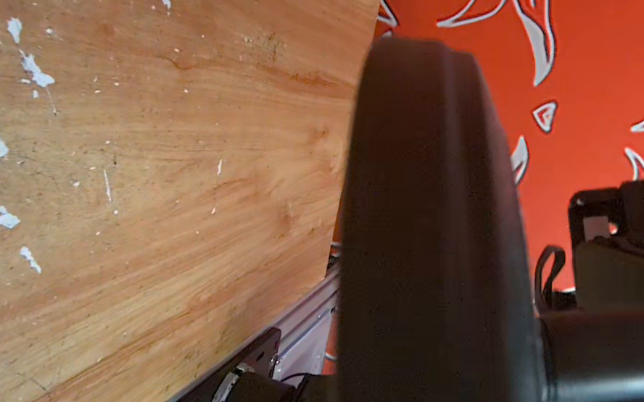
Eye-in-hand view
The surface at 2,245 and the surface at 300,106: which is further from the camera?
The surface at 300,106, it's more distant.
The surface at 34,136 and the surface at 185,11: which is further from the camera?
The surface at 185,11, it's more distant.
The surface at 256,210 and the surface at 36,85: which is further from the camera?
The surface at 256,210, it's more distant.
In this picture, how far from the camera is the surface at 291,35, in m?
About 0.47 metres from the camera.
